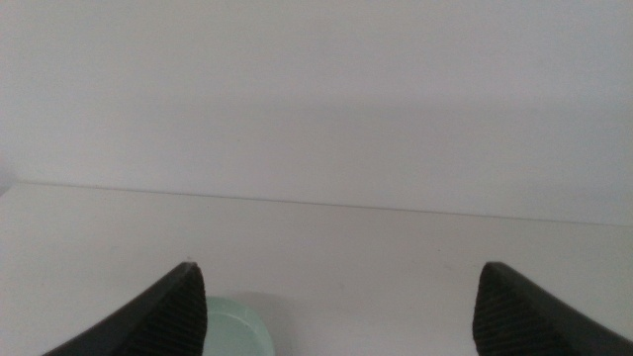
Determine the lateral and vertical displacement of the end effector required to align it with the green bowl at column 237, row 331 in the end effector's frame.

left: 9.4 centimetres, then down: 26.2 centimetres

